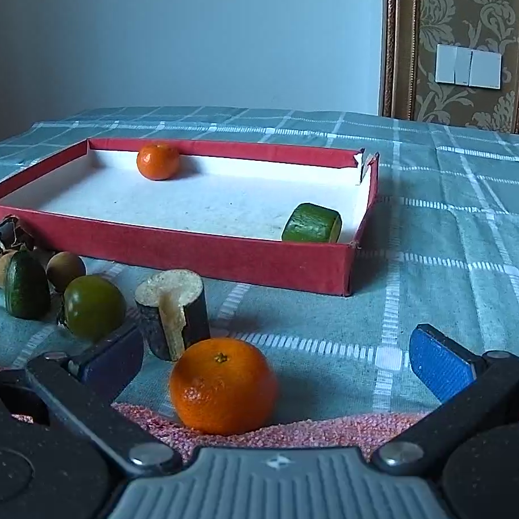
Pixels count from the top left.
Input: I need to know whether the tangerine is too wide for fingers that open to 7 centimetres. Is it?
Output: No.
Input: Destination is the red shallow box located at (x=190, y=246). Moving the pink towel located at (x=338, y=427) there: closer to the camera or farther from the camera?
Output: farther
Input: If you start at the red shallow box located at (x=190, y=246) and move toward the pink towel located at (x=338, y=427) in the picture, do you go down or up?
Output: down
